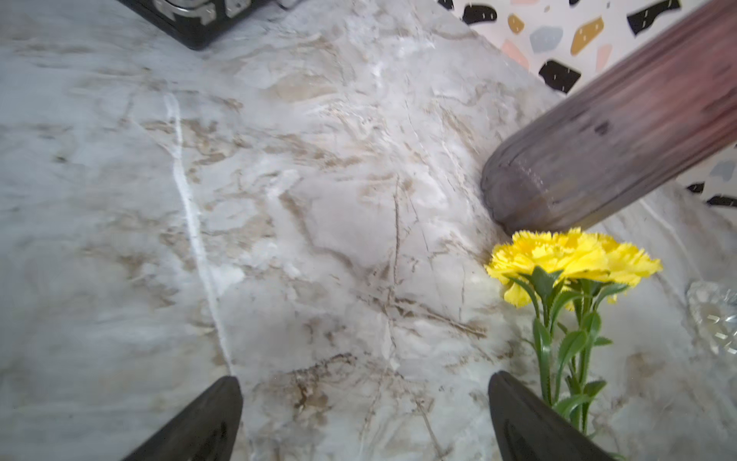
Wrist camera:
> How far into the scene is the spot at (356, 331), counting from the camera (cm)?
approx. 16.8 centimeters
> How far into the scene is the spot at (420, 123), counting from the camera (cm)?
approx. 25.4 centimeters
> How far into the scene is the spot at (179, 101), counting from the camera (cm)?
approx. 18.3 centimeters
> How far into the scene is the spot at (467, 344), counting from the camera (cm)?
approx. 18.9 centimeters
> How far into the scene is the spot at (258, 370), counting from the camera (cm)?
approx. 14.4 centimeters
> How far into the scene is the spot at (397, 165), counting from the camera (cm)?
approx. 22.6 centimeters
